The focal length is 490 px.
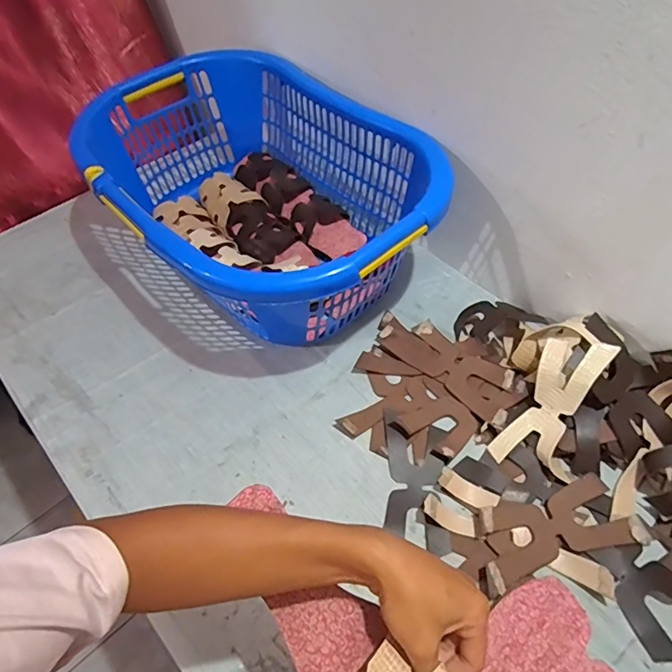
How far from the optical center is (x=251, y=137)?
1015 millimetres

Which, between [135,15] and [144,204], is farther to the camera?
[135,15]

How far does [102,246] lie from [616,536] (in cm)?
95.3

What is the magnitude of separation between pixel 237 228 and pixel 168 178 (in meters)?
0.229

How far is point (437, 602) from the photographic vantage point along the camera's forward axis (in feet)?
1.123

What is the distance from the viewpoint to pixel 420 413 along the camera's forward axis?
697 mm

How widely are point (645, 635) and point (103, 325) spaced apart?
0.871 metres

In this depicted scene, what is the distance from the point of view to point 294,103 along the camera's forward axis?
35.36 inches

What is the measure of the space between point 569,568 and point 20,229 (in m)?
1.121

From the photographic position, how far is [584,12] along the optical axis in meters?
0.494

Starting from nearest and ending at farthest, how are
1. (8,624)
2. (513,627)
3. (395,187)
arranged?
1. (8,624)
2. (513,627)
3. (395,187)

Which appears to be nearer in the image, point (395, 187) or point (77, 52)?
point (395, 187)

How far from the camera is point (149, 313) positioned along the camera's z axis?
0.843 m

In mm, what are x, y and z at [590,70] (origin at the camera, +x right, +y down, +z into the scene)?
(273, -285, 520)

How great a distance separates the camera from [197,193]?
3.201 feet

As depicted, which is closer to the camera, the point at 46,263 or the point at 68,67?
the point at 46,263

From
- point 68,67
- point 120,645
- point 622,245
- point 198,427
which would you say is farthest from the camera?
point 120,645

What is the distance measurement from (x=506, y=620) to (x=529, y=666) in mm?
43

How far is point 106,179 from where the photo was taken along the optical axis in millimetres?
701

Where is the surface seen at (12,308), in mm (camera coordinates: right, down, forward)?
(-568, -48, 854)

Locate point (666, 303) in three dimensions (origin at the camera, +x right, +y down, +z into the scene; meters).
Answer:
(0.411, -0.040, 0.604)

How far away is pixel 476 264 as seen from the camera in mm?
833

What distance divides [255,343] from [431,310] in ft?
0.983
